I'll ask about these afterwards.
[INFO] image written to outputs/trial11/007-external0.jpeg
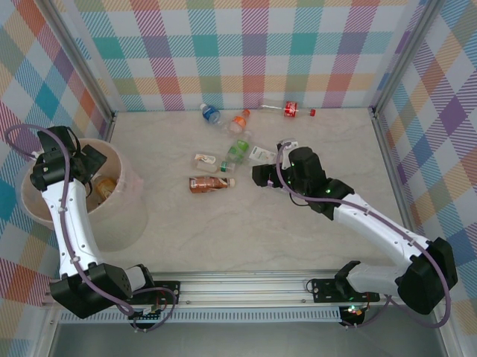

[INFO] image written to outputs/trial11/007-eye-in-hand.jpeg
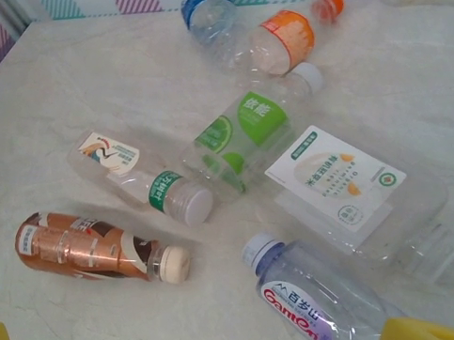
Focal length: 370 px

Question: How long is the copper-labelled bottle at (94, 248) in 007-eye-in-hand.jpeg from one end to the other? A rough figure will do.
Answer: Probably 17 cm.

